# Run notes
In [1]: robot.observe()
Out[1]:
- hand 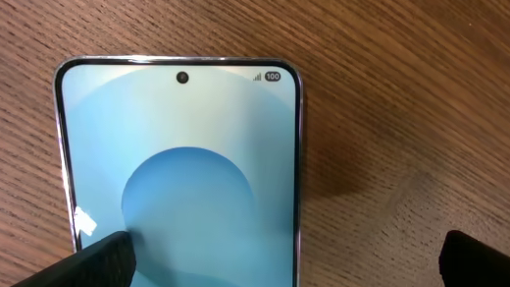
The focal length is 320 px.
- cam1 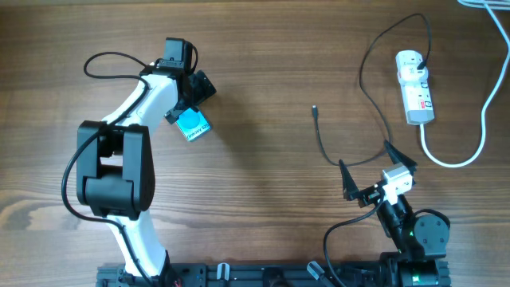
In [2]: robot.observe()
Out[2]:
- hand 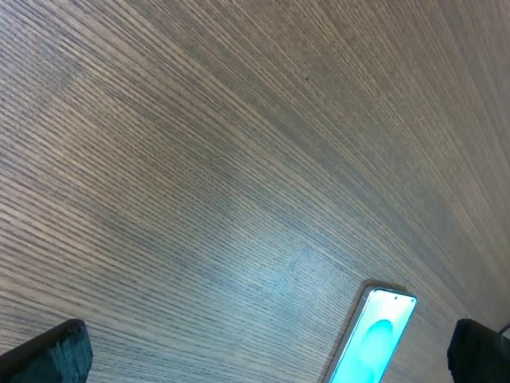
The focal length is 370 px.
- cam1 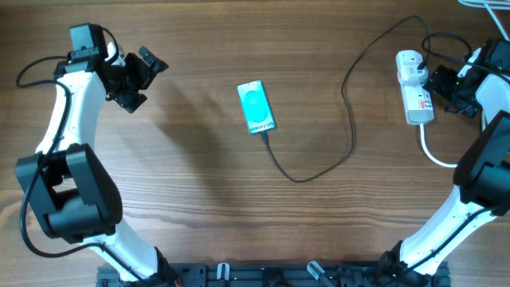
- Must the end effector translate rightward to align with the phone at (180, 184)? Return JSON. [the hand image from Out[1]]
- {"answer": false}
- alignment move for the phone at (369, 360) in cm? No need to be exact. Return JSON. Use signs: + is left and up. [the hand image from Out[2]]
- {"left_cm": -8, "up_cm": -19}
